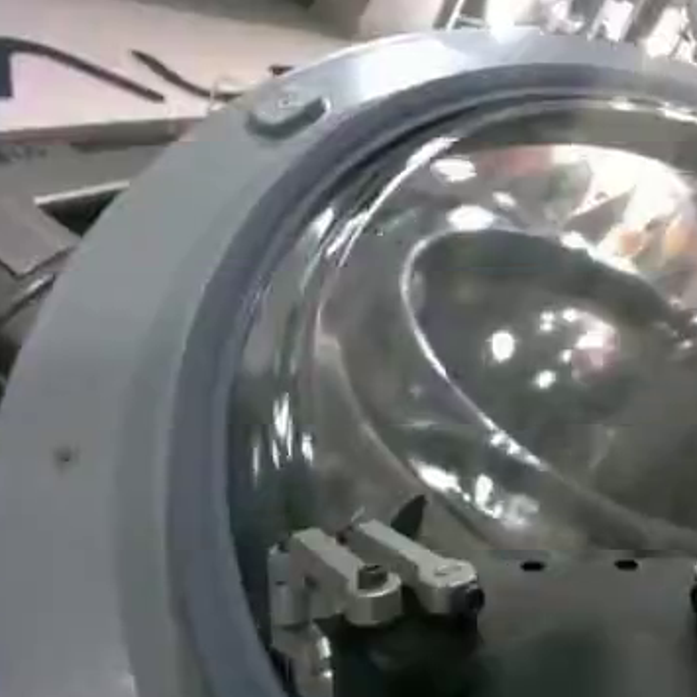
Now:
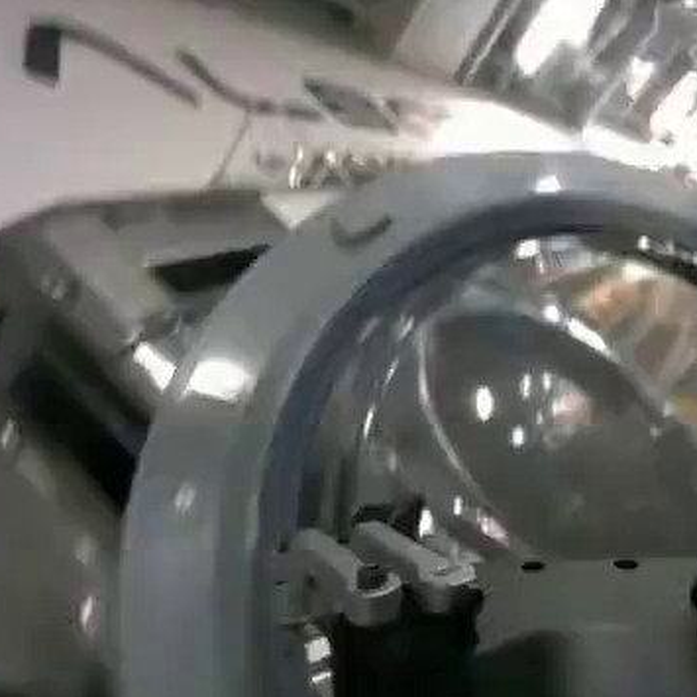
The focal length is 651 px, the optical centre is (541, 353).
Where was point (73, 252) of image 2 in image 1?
out of view
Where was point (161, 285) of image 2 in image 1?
[62, 223]
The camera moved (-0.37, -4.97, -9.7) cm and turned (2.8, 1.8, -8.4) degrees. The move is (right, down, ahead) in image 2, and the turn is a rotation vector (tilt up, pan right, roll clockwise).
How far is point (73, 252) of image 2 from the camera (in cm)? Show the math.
In image 1: out of view, so can't triangulate
Depth by eye ≈ 45.6 cm
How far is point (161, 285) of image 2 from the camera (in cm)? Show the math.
In image 1: (62, 223)
Lens distortion: small
With the camera's turn undone = (62, 223) rotated by (-2.8, -1.8, 8.4) degrees = (58, 182)
Parallax in x = 58 − 161 = -103 px
Pixels from centre = 58 − 541 = -483 px
Depth = (focal length × move right − pixels from centre × move ahead) / parallax = (651 × (-0.37) − (-483) × (-9.7)) / (-103) = (-240.87 − 4685.1) / (-103) = -4925.97 / (-103) = 47.8 cm
